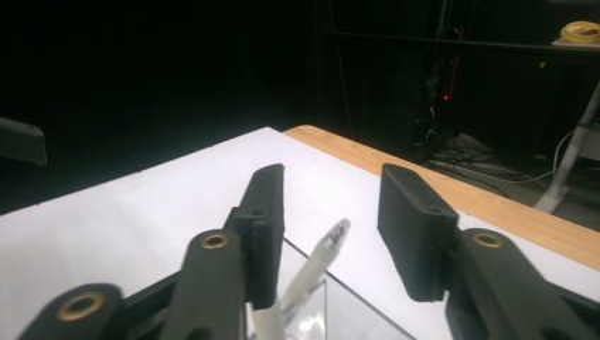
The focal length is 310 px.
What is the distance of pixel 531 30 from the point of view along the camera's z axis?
153.7 centimetres

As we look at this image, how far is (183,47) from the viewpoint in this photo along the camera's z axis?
66.1 cm

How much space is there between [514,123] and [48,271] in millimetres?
1951

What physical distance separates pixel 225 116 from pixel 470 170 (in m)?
1.581

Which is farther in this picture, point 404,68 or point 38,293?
point 404,68

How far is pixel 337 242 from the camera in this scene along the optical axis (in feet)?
0.492

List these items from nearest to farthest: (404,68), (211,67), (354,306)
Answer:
(354,306)
(211,67)
(404,68)

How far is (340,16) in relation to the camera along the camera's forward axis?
143.6 centimetres

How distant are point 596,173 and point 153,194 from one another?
7.291 ft

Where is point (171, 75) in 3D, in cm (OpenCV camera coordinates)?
(-27.4, -20.1, 65.6)

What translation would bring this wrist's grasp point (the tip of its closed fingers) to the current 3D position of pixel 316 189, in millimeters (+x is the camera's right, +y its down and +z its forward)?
(13, 20, 308)

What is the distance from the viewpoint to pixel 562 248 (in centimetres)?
33.0

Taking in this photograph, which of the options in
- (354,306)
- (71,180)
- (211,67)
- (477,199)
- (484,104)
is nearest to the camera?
(354,306)

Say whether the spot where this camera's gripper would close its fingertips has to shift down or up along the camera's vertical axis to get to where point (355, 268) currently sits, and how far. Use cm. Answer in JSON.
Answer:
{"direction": "down", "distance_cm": 8.8}

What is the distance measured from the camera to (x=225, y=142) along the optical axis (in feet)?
1.861

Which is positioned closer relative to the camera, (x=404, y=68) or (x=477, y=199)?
(x=477, y=199)

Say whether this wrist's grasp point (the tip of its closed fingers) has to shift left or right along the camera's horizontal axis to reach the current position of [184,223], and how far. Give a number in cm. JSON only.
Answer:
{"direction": "left", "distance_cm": 14.6}

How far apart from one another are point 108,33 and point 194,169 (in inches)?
12.16

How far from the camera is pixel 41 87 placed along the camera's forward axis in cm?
49.2

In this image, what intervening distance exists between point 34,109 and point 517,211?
72.3cm

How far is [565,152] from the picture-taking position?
1.440 metres

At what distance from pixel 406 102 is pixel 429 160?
485 millimetres

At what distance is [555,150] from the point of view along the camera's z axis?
1.474 meters

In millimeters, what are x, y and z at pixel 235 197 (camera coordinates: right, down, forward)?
(-86, 37, 410)

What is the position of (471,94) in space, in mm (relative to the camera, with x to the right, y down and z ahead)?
(1019, -448, 1814)

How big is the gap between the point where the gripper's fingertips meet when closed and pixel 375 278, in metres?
0.205

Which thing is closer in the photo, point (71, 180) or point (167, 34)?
point (71, 180)
